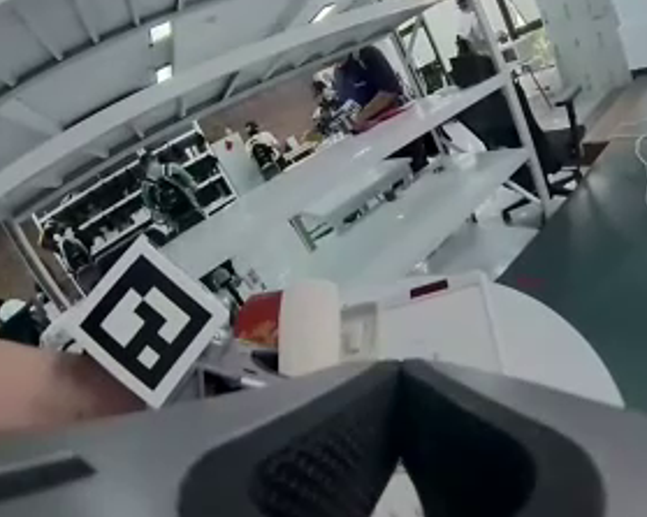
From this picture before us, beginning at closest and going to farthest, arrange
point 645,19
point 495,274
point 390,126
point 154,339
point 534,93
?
1. point 154,339
2. point 390,126
3. point 495,274
4. point 645,19
5. point 534,93

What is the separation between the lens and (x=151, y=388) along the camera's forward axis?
0.588 feet

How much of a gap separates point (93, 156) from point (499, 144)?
6.430 feet

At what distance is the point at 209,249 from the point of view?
0.968m

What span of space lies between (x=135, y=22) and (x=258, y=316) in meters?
1.347

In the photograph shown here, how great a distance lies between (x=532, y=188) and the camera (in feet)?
5.632

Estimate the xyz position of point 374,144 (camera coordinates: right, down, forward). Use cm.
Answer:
(16.4, -37.7, 111.0)

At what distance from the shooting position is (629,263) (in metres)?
1.000

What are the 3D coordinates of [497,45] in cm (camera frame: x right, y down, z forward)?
(71.2, -89.0, 116.1)

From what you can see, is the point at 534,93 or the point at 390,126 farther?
the point at 534,93

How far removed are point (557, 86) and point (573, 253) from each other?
3.727 m

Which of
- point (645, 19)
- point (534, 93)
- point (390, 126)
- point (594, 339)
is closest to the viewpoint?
point (594, 339)

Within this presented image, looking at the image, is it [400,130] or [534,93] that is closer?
[400,130]

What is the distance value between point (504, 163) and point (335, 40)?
902 millimetres

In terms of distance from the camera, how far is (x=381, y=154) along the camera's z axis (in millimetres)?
1056

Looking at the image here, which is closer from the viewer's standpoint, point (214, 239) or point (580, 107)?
point (214, 239)

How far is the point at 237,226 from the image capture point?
1.052m

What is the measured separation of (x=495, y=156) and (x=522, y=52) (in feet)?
10.404

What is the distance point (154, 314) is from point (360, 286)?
1029 mm

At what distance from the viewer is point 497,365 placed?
240 mm

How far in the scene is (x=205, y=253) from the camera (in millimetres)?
949

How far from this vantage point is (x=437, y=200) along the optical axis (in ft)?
4.615

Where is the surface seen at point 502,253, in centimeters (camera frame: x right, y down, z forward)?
(97.3, 0.1, 176.5)
